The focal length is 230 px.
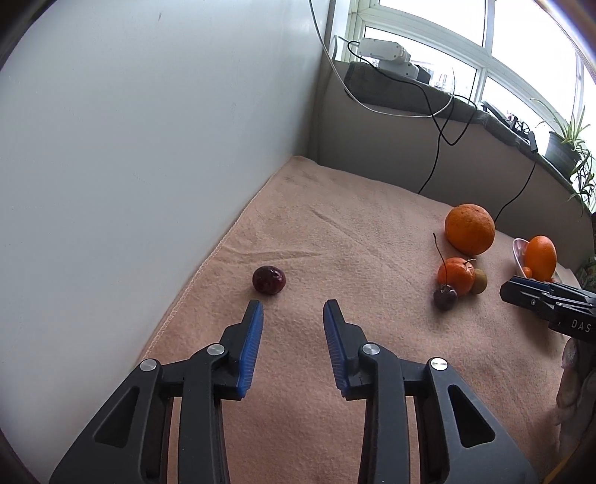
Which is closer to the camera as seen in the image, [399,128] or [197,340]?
[197,340]

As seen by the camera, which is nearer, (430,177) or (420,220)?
(420,220)

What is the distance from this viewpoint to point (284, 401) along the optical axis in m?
0.112

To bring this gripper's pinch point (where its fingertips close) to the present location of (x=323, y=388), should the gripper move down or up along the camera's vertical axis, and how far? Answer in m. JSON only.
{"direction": "down", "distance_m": 0.051}

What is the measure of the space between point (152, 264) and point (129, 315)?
0.033 metres

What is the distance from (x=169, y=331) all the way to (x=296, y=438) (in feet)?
0.336

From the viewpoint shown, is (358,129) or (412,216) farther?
(358,129)

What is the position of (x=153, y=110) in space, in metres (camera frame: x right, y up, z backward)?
(-0.064, 0.063, -0.077)

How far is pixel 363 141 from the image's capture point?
0.426 m

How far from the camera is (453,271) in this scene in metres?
0.177

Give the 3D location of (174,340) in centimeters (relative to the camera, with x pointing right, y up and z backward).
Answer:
(-7.6, -6.0, -12.4)

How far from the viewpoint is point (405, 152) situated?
40.5cm

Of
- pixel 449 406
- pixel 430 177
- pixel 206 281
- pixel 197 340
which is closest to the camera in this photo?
pixel 449 406

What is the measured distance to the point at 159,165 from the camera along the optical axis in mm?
97

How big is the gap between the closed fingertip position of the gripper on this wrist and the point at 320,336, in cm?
3.5

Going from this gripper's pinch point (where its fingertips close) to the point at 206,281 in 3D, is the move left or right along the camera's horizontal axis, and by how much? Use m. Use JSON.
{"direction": "left", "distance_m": 0.065}

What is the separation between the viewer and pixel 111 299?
0.273ft

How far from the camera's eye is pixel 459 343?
0.144 meters

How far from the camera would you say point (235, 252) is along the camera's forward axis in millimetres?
189

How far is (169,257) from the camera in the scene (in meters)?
0.128

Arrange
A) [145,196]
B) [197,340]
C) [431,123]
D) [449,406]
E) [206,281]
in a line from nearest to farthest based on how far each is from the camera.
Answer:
[449,406] → [145,196] → [197,340] → [206,281] → [431,123]

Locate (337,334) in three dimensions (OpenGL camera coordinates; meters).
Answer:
(0.018, -0.034, -0.085)

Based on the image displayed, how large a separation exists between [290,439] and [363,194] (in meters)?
0.287

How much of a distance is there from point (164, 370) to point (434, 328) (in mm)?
190

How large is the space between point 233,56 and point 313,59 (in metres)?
0.270

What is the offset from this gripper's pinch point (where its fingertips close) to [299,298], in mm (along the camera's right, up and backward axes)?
(5, -3, -37)

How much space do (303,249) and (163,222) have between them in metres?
0.125
